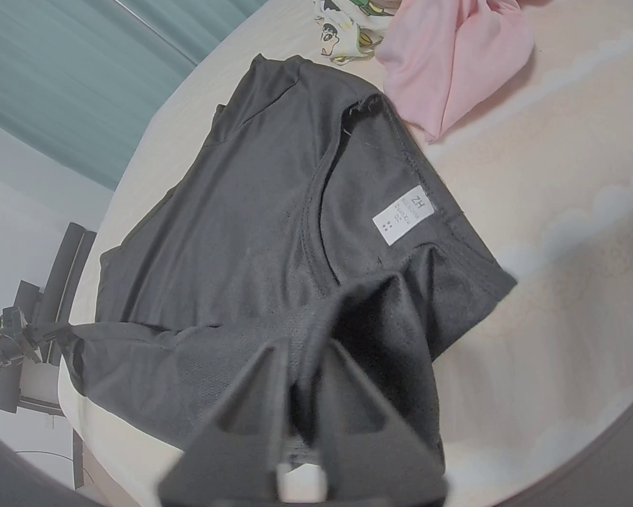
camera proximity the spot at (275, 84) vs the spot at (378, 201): the spot at (378, 201)
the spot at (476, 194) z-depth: 4 inches
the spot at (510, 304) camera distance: 4 inches
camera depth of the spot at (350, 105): 6 inches
